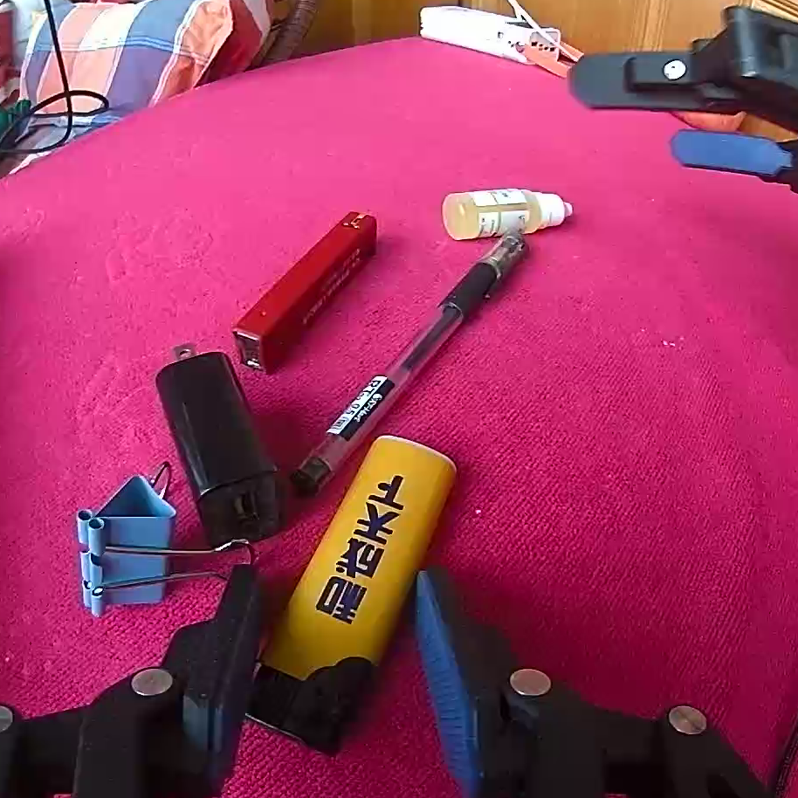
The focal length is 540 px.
### Horizontally in the photo, is the path from the blue metal binder clip @ (126,553) to the white cap @ (550,210) to the right or to the left?
Right

### In camera-relative terms, what left/right, up/down and forward/back movement carries the white cap @ (550,210) to the position of the black plug-in charger block @ (222,448)? (in inches)
Left 4.7 inches, then down 4.2 inches, then back 3.4 inches

### Seen from the wrist camera, is moving the slim dark-red rectangular case @ (309,291) toward the white cap @ (550,210) a move to the right or to the left?
Right

